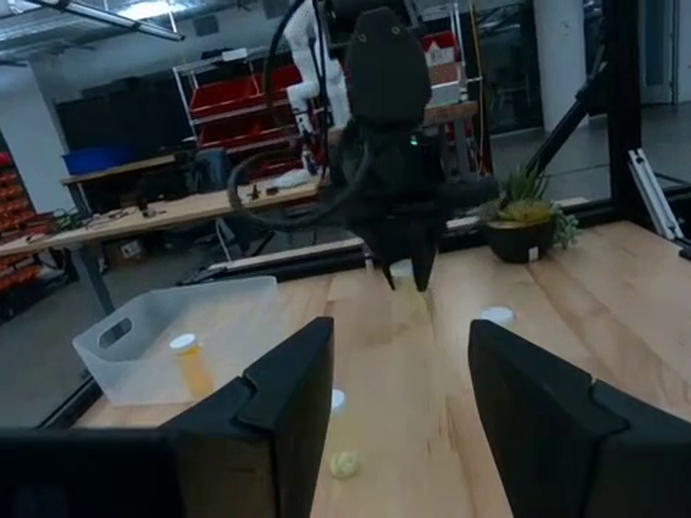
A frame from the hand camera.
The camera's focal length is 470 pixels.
Depth to pixel column 392, row 107, please. Measure in millimetres.
334
Let me know how far beyond pixel column 239, row 425 pixel column 91, row 89 sits along the viewing direction. Measure in millimetres.
4784
I need to know: is pixel column 652, row 72 over 2100 millimetres from the camera?
Yes.
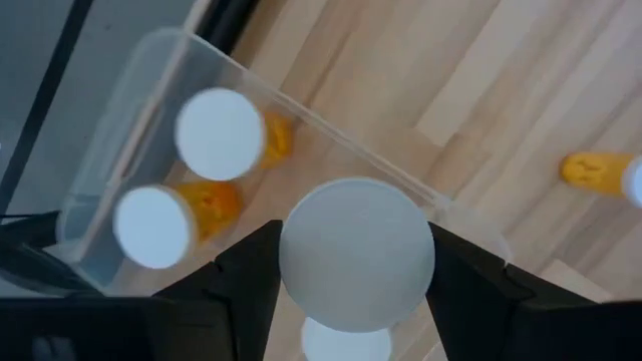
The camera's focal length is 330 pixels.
Depth to pixel column 373, row 329, please. Measure in millimetres.
93
Let me know how far beyond pixel column 383, row 305 pixel column 618, row 200 sits along the viewing direction. Measure in millimetres.
99
I need to know: is pixel column 393, row 264 over 40 millimetres from the camera?
Yes.
